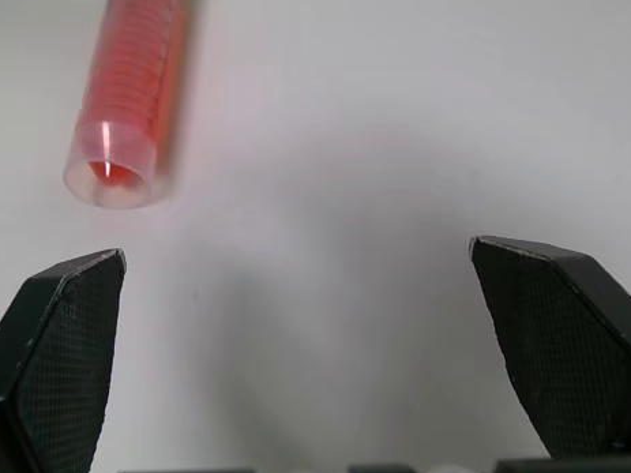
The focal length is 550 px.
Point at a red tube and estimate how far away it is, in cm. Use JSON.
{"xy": [134, 86], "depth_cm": 17.4}
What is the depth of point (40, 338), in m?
0.066
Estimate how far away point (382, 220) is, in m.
0.164
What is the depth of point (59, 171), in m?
0.181
